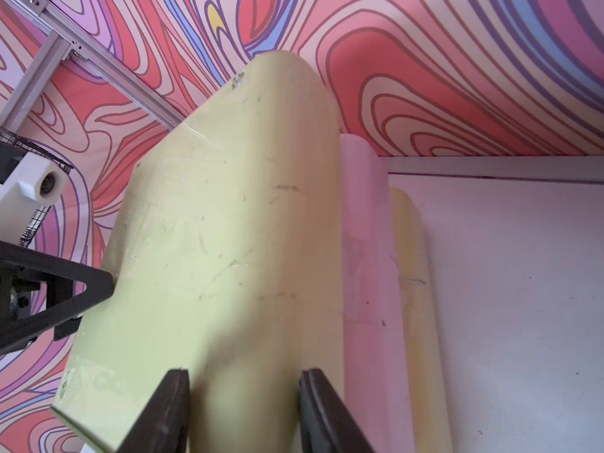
1. At what distance from the camera does pixel (133, 373) appear (inches)?
5.3
2. Length of the straight line joining pixel (6, 178) and pixel (133, 373) (inches)?
7.2
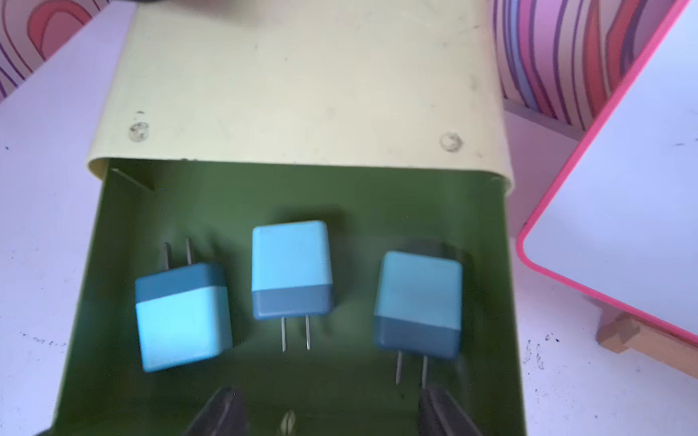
3. At what distance from the camera does pixel (622, 291) appear (inches)?
10.9
4. Length of the straight line joining pixel (606, 401) and pixel (294, 246) (inches)?
12.7
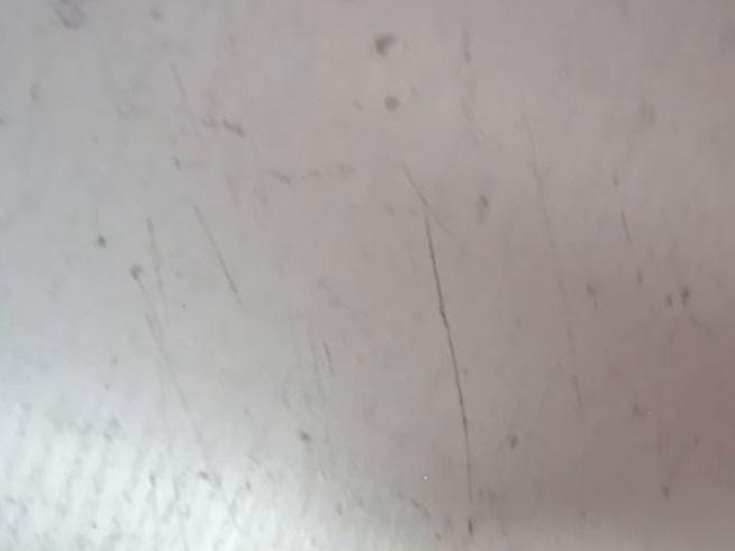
5. At what distance from the camera does pixel (418, 44) appear (inches)?
5.7
6. Length of the straight line joining pixel (217, 99) and pixel (219, 319) (inches)?
1.4
